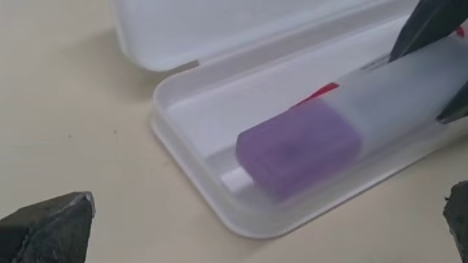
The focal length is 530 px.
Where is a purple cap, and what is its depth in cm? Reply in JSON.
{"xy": [306, 144], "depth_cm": 19.4}
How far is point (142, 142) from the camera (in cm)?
23.2
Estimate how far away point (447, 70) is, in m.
0.217
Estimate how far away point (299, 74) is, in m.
0.269
